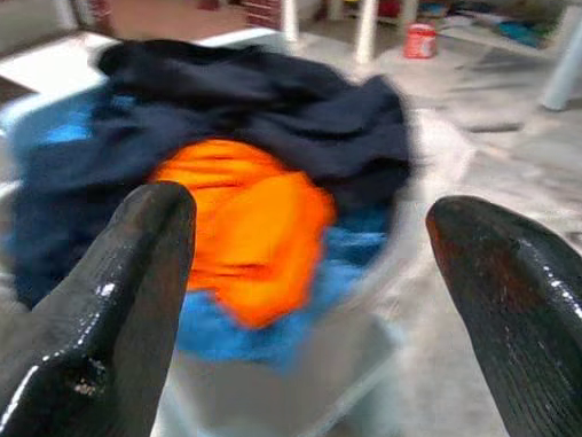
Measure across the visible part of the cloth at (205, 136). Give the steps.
Physical size ≈ 34.6 cm
Edges: (19, 191), (387, 83)
Size in pixels = √((387 − 19)² + (191 − 83)²) = 384 px
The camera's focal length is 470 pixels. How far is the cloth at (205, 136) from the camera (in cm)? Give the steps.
Distance from the camera = focal length × physical size / size in pixels = 470 × 34.6 / 384 = 42.3 cm
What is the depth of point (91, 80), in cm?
51.0
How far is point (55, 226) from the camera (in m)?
0.353
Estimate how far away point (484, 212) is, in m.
0.087
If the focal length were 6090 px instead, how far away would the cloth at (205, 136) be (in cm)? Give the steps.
Distance from the camera = focal length × physical size / size in pixels = 6090 × 34.6 / 384 = 548.7 cm
